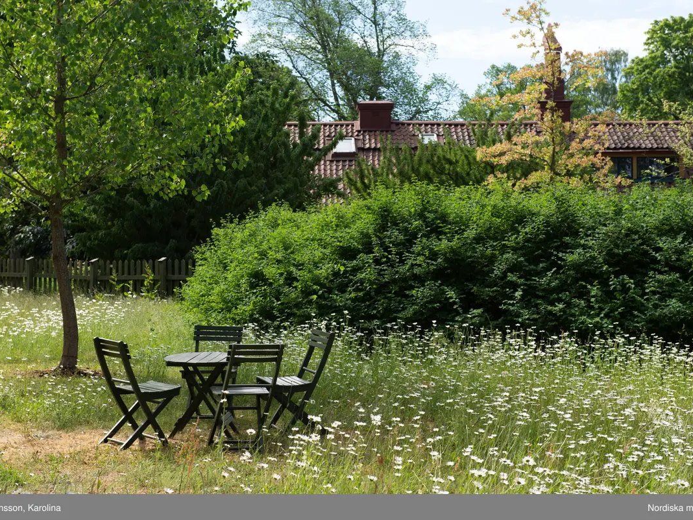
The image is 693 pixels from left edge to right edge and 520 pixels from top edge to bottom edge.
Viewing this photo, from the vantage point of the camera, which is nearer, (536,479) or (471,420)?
(536,479)

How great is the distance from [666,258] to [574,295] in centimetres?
147

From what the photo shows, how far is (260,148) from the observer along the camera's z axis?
16.9 metres

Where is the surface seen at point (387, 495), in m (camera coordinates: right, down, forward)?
(0.24, 1.39, 4.17)

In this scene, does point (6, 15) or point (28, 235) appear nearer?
point (6, 15)

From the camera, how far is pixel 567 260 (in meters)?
10.3

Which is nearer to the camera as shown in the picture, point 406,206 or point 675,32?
point 406,206

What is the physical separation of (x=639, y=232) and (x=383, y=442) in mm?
6442

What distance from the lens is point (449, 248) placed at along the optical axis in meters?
10.6

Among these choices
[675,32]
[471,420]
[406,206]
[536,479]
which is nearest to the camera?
[536,479]

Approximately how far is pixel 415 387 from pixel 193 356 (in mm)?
2416

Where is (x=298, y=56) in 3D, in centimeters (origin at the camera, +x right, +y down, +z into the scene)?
(-269, -1146, 3968)

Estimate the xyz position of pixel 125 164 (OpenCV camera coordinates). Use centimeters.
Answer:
(-294, -127, 930)

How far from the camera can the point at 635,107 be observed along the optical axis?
139ft

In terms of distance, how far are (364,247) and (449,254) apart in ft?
4.62

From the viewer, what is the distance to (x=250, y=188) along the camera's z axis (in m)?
16.4

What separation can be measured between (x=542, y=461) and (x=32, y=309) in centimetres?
1109

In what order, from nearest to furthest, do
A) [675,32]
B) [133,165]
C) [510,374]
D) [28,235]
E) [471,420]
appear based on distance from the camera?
1. [471,420]
2. [510,374]
3. [133,165]
4. [28,235]
5. [675,32]

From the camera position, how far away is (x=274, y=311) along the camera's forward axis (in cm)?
1097

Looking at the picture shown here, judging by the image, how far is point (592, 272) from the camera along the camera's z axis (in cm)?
1053

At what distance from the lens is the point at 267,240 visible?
12103 mm

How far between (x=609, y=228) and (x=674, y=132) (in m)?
23.0

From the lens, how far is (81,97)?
8864mm
